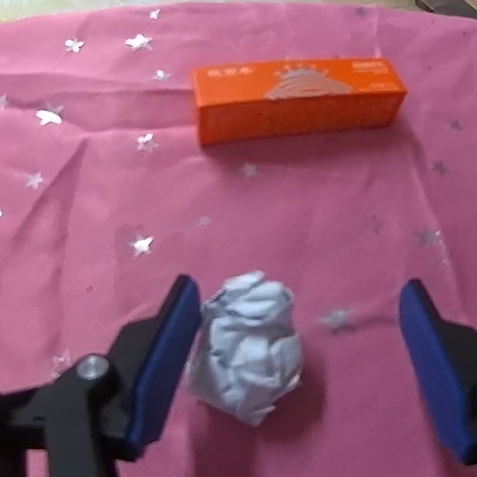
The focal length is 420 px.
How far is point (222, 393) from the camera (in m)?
0.102
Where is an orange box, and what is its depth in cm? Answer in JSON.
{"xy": [267, 99], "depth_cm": 16.0}
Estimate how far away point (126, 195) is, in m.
0.152
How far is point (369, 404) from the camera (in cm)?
12.4
